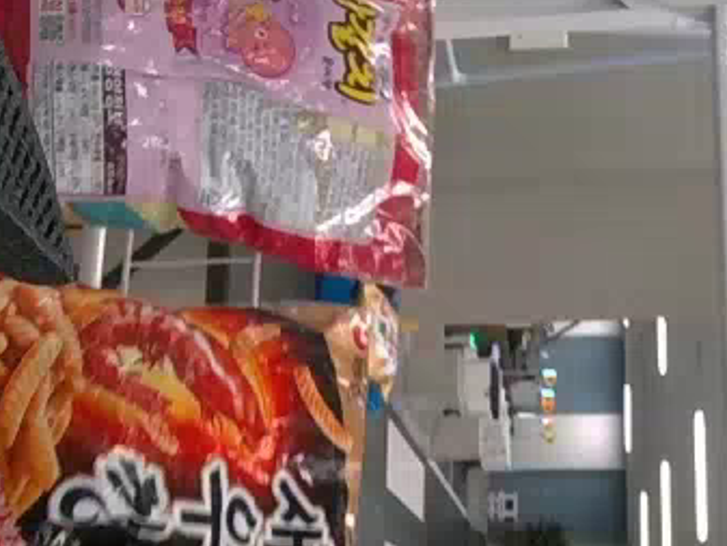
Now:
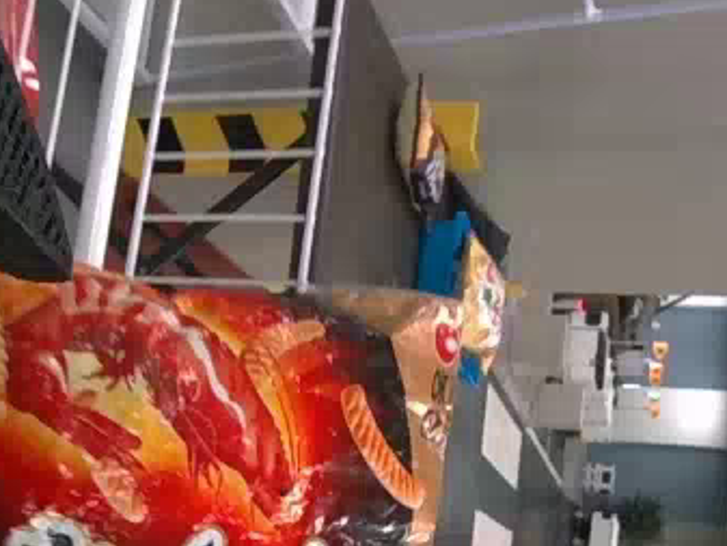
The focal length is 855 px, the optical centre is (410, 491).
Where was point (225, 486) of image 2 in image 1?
[224, 431]
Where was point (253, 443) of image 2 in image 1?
[240, 403]
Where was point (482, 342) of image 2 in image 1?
[381, 369]
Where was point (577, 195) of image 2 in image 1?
[457, 237]
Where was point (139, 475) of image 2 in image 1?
[171, 424]
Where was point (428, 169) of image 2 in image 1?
hidden
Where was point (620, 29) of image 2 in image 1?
[483, 92]
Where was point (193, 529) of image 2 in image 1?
[207, 459]
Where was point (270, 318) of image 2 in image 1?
[244, 324]
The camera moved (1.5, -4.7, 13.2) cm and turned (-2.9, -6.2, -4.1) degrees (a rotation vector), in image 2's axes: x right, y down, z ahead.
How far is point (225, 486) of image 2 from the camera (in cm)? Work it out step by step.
Same point in image 1: (224, 431)
Lens distortion: small
Without the rotation = (224, 431) rotated by (2.9, 6.2, 4.1) degrees = (324, 379)
Shift in y = 379 - 486 = -107 px
Pixels from centre = 379 - 491 = -112 px
Depth = (focal length * move down - pixels from centre * move ahead) / shift = (855 * (-4.7) - (-112) * 13.2) / (-107) = (-4018.5 - (-1478.4)) / (-107) = -2540.1 / (-107) = 23.7 cm
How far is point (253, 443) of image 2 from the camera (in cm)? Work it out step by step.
Same point in image 1: (240, 403)
Lens distortion: small
Without the rotation = (240, 403) rotated by (2.9, 6.2, 4.1) degrees = (342, 352)
Shift in y = 352 - 443 = -91 px
Pixels from centre = 352 - 491 = -139 px
Depth = (focal length * move down - pixels from centre * move ahead) / shift = (855 * (-4.7) - (-139) * 13.2) / (-91) = (-4018.5 - (-1834.8)) / (-91) = -2183.7 / (-91) = 24.0 cm
